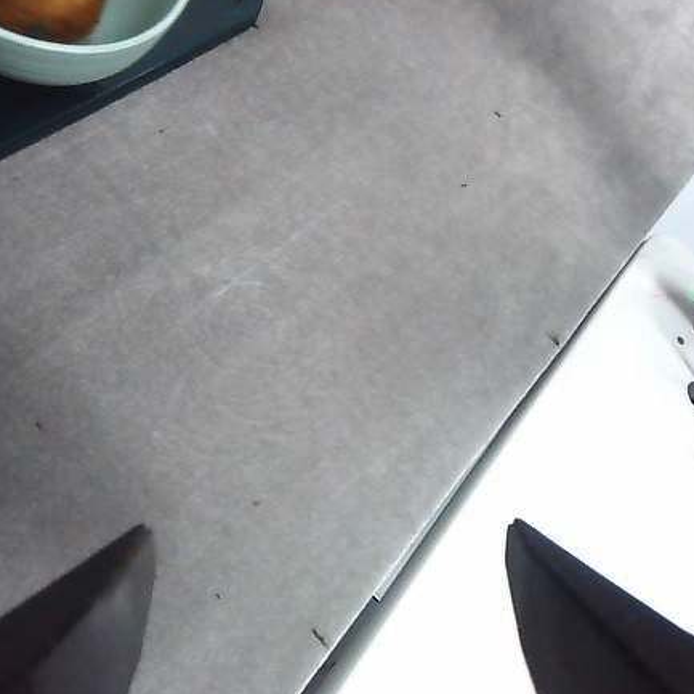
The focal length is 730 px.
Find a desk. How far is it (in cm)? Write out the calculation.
Location: (289, 303)
Edge pixels: (36, 146), (463, 469)
Size in the image = √((463 − 36)² + (469 − 146)²) = 535 px
True size ≈ 25.1 cm
Depth = focal length × true size ÷ size in the image = 730 × 25.1 ÷ 535 = 34.2 cm
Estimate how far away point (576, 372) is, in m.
0.42
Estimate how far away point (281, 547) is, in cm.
30.8
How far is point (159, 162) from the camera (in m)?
0.35
